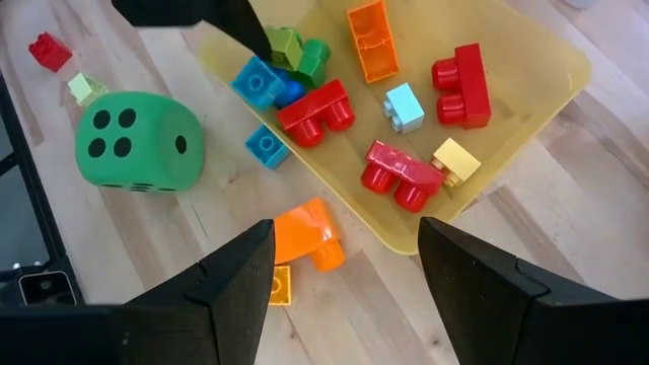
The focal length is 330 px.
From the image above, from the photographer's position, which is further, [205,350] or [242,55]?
[242,55]

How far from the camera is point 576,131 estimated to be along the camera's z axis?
274 millimetres

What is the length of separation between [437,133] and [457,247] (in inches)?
9.08

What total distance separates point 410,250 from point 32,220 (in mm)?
411

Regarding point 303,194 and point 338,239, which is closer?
point 338,239

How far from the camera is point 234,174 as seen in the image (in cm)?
33.1

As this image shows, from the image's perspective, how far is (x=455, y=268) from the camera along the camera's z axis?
8.4cm

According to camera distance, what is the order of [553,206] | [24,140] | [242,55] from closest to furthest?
1. [553,206]
2. [242,55]
3. [24,140]

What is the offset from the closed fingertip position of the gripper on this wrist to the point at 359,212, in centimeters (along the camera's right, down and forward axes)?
(2.2, 0.9, 18.8)

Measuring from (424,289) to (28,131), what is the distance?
48.3 cm

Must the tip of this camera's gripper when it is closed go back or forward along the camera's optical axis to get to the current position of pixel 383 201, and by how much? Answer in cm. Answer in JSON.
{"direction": "forward", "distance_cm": 18.4}

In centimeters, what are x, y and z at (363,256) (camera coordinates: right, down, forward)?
(3.5, 6.5, 29.2)

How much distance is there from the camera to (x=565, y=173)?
0.884ft

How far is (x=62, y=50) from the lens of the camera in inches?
15.66

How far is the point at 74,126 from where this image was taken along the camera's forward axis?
1.267 feet

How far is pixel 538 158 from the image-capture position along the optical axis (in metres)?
0.276

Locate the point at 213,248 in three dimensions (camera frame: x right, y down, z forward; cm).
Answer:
(-10.7, 6.5, 32.2)

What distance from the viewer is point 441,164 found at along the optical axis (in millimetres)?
261

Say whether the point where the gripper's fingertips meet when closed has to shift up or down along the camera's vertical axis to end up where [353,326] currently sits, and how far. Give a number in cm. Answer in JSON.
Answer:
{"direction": "down", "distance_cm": 10.5}

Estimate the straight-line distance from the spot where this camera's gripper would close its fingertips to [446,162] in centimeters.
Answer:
17.3

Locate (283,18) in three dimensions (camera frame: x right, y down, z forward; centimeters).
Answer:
(-4.2, -17.4, 35.2)

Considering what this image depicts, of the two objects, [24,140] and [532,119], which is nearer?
[532,119]

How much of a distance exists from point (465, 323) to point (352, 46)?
300mm

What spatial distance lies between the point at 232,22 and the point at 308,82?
0.097m

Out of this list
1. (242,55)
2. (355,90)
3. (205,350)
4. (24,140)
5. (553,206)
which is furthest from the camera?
(24,140)

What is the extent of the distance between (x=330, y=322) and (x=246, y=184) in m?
0.150

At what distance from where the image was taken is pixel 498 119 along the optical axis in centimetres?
28.8
